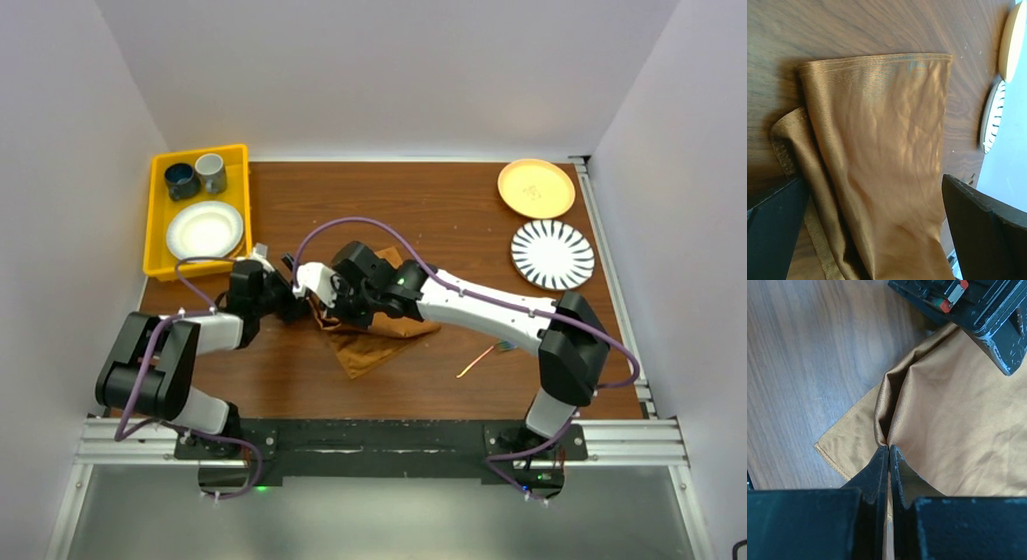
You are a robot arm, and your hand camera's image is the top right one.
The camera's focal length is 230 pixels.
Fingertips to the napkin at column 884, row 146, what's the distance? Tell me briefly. roughly 0.073 meters
